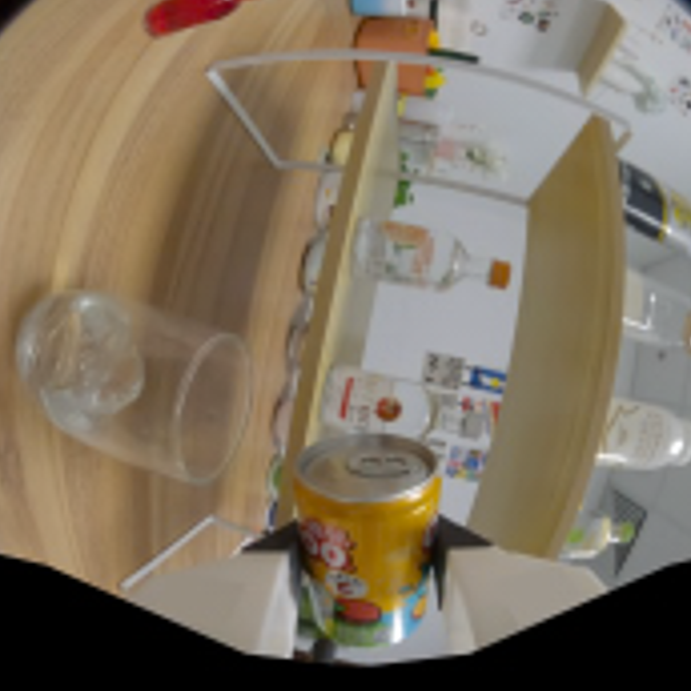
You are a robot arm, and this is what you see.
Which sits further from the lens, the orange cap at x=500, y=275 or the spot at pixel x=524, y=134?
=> the spot at pixel x=524, y=134
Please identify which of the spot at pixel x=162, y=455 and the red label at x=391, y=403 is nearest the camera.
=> the spot at pixel x=162, y=455
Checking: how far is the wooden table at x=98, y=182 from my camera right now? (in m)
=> 0.162 m
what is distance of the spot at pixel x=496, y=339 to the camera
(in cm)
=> 191.6 cm
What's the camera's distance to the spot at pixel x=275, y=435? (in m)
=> 0.636 m
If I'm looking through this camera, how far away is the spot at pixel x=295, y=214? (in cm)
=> 52.1 cm
